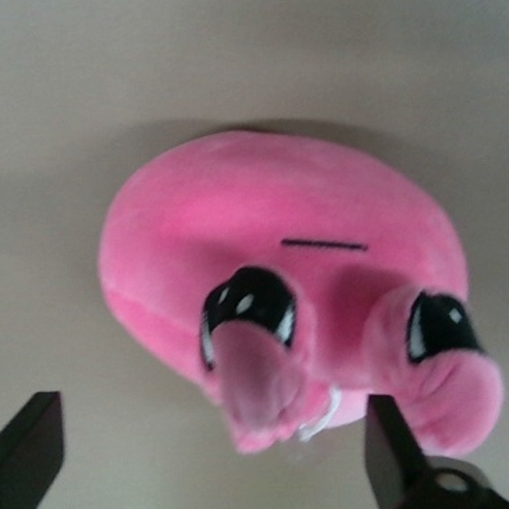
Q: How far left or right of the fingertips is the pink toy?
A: Right: 4.9 cm
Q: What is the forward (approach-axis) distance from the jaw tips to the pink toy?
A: 5.7 cm
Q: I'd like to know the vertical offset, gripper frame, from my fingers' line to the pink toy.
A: Up: 4.0 cm
